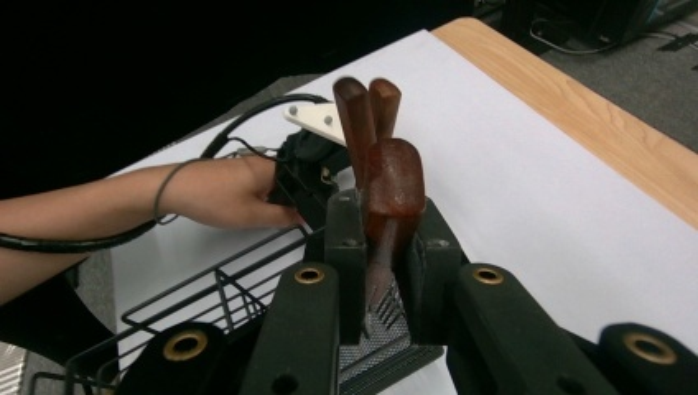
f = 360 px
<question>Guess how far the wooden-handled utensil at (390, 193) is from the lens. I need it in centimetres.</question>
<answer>I'd say 7.8 cm.</answer>
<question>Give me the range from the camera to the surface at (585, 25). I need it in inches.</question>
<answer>Roughly 51.3 in from the viewpoint.</answer>
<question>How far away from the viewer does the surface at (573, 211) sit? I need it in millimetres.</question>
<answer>It's about 325 mm away.</answer>
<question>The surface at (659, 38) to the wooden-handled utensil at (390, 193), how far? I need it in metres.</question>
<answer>Close to 1.782 m.</answer>
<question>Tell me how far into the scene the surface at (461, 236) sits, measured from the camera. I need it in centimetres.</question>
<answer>Approximately 33.2 cm.</answer>
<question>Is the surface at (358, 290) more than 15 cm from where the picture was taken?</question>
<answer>no</answer>
